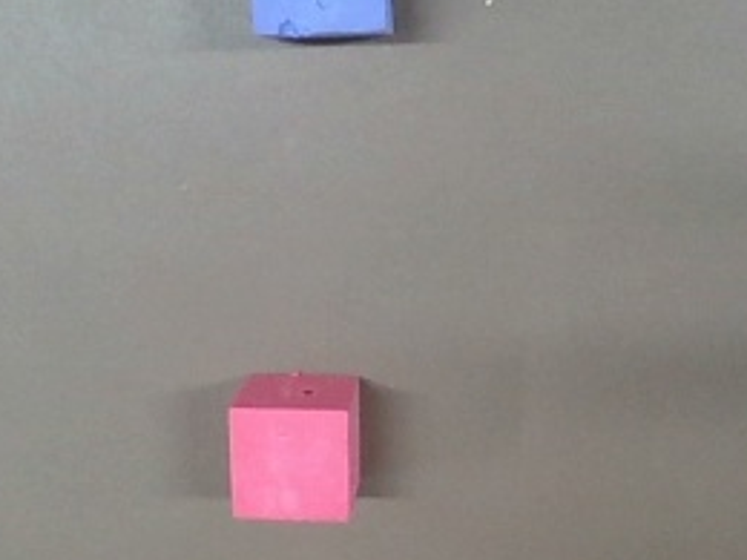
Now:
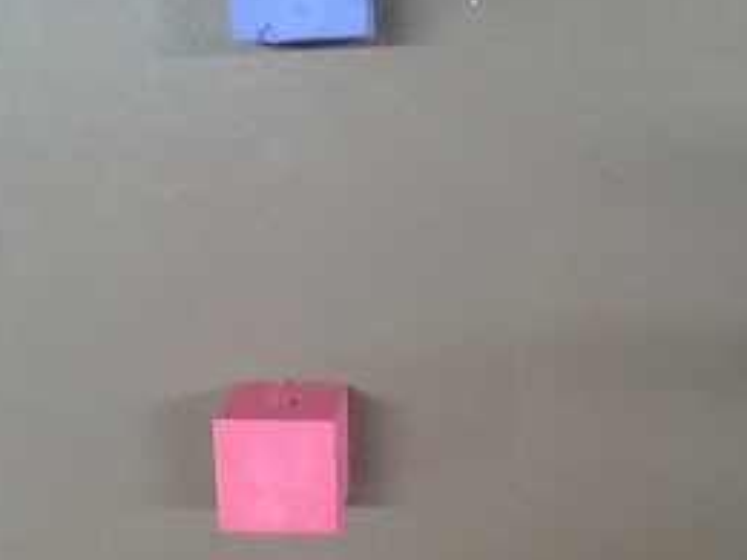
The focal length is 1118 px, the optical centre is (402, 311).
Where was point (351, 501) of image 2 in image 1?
[363, 491]
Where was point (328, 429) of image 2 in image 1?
[342, 418]
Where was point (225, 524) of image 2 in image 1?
[238, 512]
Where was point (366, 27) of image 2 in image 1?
[384, 23]
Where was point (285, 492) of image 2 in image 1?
[299, 481]
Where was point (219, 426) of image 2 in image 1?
[234, 415]
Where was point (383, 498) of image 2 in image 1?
[394, 489]
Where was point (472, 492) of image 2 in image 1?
[482, 484]
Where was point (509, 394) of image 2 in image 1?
[520, 388]
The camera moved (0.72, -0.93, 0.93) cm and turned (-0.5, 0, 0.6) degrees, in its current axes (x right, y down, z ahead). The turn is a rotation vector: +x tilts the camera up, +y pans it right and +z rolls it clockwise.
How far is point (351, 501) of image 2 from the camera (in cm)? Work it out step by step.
Same point in image 1: (363, 491)
Lens distortion: small
With the camera's turn undone = (363, 491) rotated by (0.5, 0, -0.6) degrees = (365, 481)
Disparity in y = 481 - 501 = -20 px
Pixels from centre = 481 - 311 = 170 px
Depth = (focal length · move down - pixels from centre · move ahead) / disparity = (1118 · (-0.93) - 170 · 0.93) / (-20) = (-1039.74 - 158.1) / (-20) = -1197.84 / (-20) = 59.9 cm
